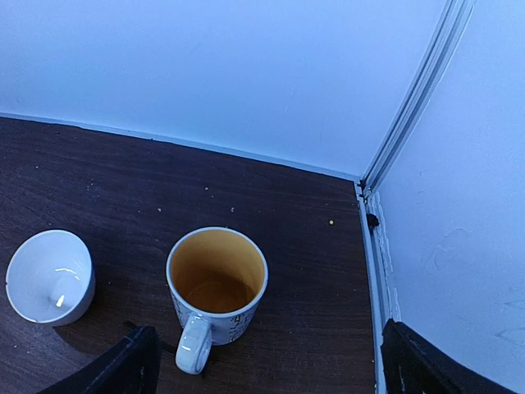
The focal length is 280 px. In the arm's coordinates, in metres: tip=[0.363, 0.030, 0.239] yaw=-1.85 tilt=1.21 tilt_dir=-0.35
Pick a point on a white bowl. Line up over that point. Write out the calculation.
White bowl: pixel (50, 277)
Spot straight below the gripper: (230, 392)
Error right in the picture ≈ -0.242 m
Error up in the picture ≈ 0.091 m
Picture right, in the arm's axes = (cos(yaw), sin(yaw)) = (cos(-1.85), sin(-1.85)) = (-0.276, -0.961)
Picture up, in the arm's axes = (-sin(yaw), cos(yaw)) = (0.961, -0.276)
Move = error right · picture right + error up · picture up = -0.242 · (-0.276, -0.961) + 0.091 · (0.961, -0.276) = (0.154, 0.207) m
Goal = tip + move = (0.363, 0.030) + (0.154, 0.207) = (0.517, 0.237) m
Length of the move = √(0.154² + 0.207²) = 0.258 m
Lined up before moving (within 0.02 m)? 0.258 ≥ 0.02, so no
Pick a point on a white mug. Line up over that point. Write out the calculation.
White mug: pixel (216, 266)
Spot straight below the gripper: (230, 392)
Error right in the picture ≈ -0.027 m
Error up in the picture ≈ 0.126 m
Picture right, in the arm's axes = (cos(yaw), sin(yaw)) = (cos(-1.85), sin(-1.85)) = (-0.276, -0.961)
Picture up, in the arm's axes = (-sin(yaw), cos(yaw)) = (0.961, -0.276)
Move = error right · picture right + error up · picture up = -0.027 · (-0.276, -0.961) + 0.126 · (0.961, -0.276) = (0.129, -0.009) m
Goal = tip + move = (0.363, 0.030) + (0.129, -0.009) = (0.492, 0.021) m
Length of the move = √(0.129² + (-0.009)²) = 0.129 m
Lined up before moving (within 0.02 m)? 0.129 ≥ 0.02, so no
